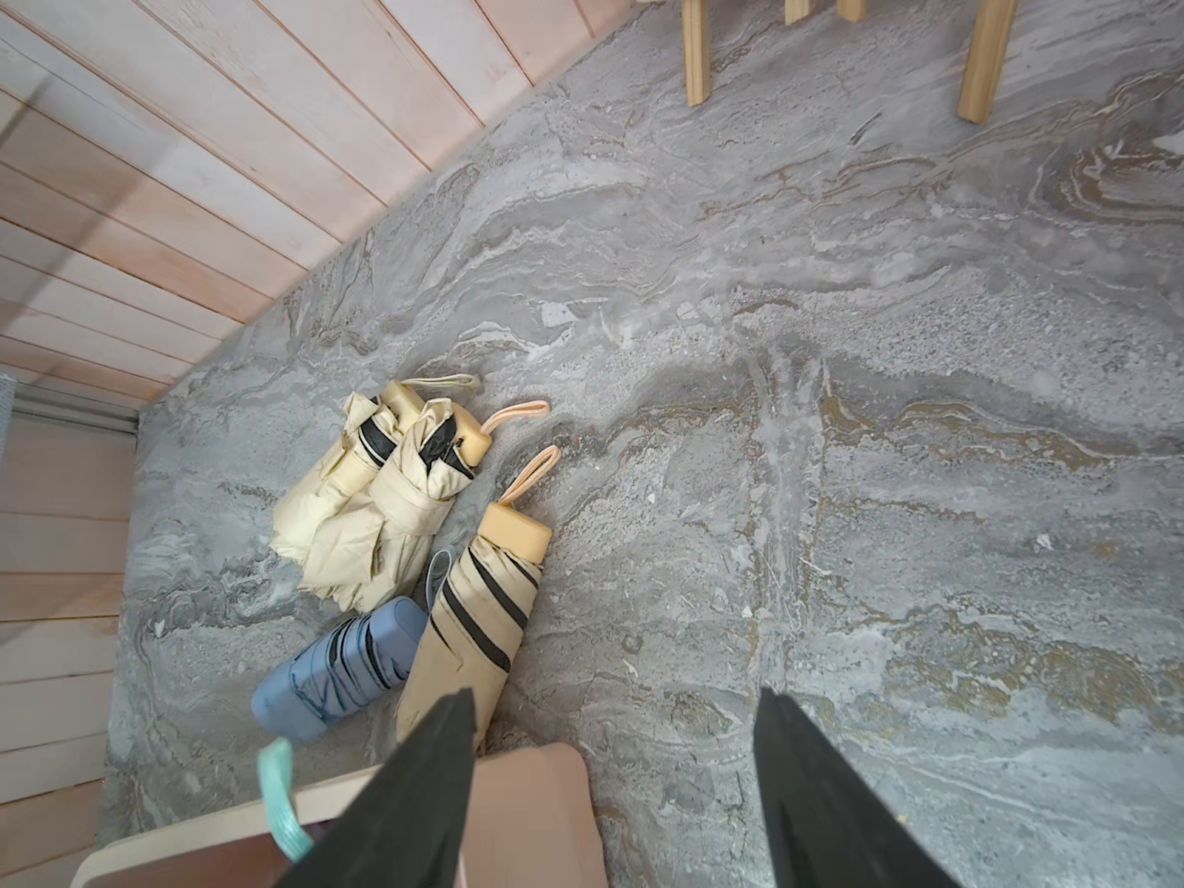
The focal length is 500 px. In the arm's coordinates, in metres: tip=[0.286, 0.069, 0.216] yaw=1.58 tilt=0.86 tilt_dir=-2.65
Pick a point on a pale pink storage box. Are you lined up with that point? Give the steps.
Pale pink storage box: at (537, 808)
Spot straight below the gripper: (799, 637)
Offset right in the picture ≈ -0.124 m
Offset up in the picture ≈ -0.079 m
Picture right, in the arm's axes = (cos(yaw), sin(yaw)) = (cos(1.58), sin(1.58)) = (-0.009, 1.000)
Picture up, in the arm's axes = (-sin(yaw), cos(yaw)) = (-1.000, -0.009)
Move = offset right * picture right + offset up * picture up = -0.124 * (-0.009, 1.000) + (-0.079) * (-1.000, -0.009) = (0.080, -0.123) m
Goal = tip + move = (0.286, 0.069) + (0.080, -0.123) = (0.366, -0.054) m
Distance to move = sqrt(0.080^2 + (-0.123)^2) = 0.147 m
Lined up (within 0.02 m)? 0.147 >= 0.02, so no
